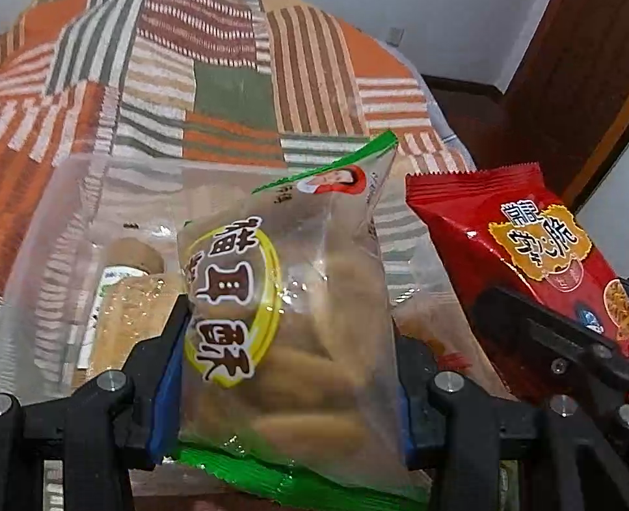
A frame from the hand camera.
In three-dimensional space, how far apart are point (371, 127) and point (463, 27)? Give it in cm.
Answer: 161.5 centimeters
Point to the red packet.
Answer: (536, 251)
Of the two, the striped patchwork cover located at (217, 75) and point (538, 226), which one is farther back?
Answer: the striped patchwork cover located at (217, 75)
